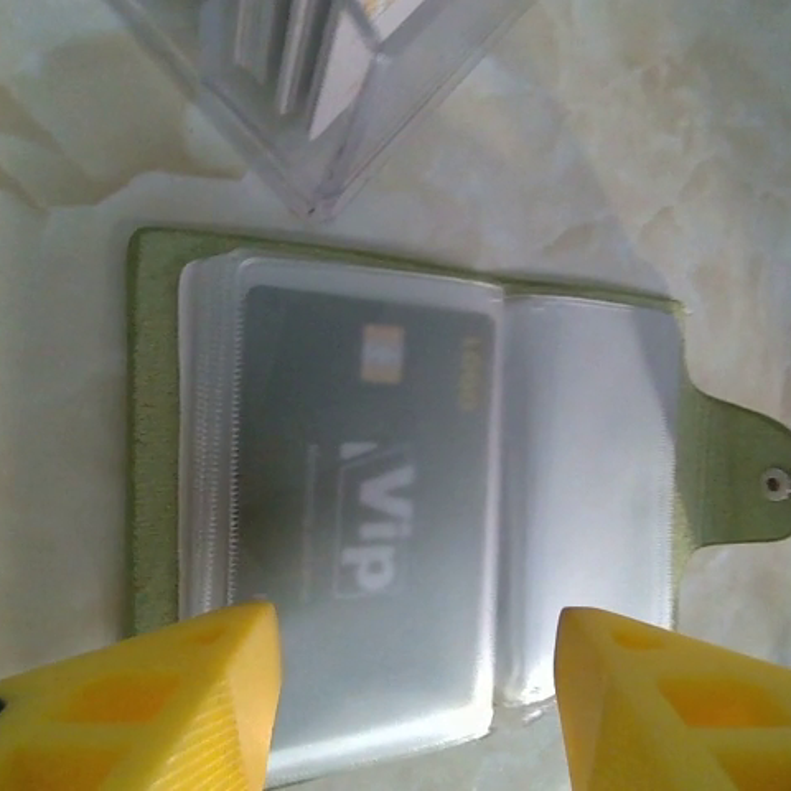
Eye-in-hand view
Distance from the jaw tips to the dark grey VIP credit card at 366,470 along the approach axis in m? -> 0.038 meters forward.
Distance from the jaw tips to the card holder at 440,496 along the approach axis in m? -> 0.044 meters forward.
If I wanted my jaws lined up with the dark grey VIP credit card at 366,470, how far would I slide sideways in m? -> Should be 0.010 meters left.
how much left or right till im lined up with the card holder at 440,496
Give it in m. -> 0.005 meters right to line up with the card holder at 440,496.
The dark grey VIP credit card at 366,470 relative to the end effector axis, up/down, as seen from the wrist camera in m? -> Shift 0.004 meters up to line up.
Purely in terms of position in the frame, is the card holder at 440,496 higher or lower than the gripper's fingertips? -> In the frame, the card holder at 440,496 appears higher than the gripper's fingertips.
